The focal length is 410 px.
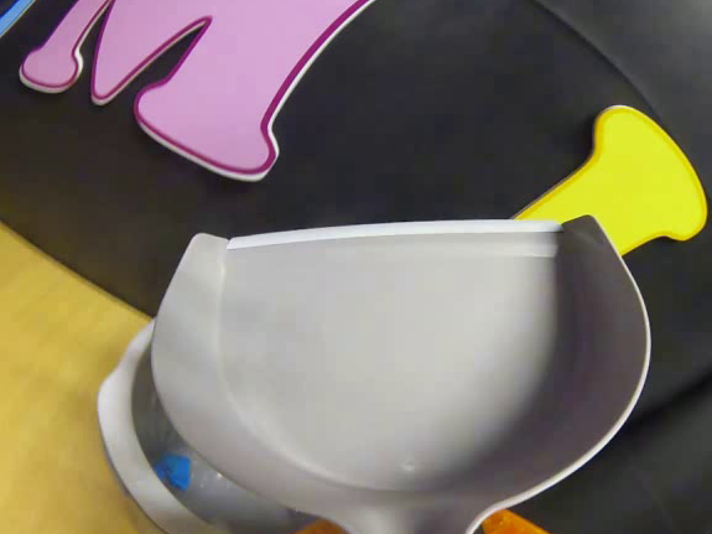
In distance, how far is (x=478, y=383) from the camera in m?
0.150

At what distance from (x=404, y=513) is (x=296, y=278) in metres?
0.126

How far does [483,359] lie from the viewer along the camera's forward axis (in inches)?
6.08

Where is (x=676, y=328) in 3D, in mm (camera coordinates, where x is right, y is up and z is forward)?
(373, -66, 349)

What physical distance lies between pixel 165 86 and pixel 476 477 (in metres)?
0.409

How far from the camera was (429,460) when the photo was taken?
137 millimetres

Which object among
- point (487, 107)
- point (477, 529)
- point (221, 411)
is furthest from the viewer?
point (487, 107)

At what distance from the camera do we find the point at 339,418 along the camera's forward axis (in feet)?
0.501

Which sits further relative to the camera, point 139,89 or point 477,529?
point 139,89

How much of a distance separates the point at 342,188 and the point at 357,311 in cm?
21.5

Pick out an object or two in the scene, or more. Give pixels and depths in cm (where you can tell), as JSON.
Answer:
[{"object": "grey dustpan", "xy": [396, 359], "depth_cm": 16.1}, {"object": "blue scrap", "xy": [175, 470]}]

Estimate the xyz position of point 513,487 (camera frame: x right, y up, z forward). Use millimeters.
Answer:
(53, -86, 109)

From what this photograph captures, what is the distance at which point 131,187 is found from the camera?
0.401 m

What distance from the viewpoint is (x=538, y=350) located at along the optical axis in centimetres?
15.2

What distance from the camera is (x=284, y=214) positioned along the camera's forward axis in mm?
392

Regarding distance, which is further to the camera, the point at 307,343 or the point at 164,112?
the point at 164,112

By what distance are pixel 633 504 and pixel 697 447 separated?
0.130 metres

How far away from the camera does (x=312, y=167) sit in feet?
1.161
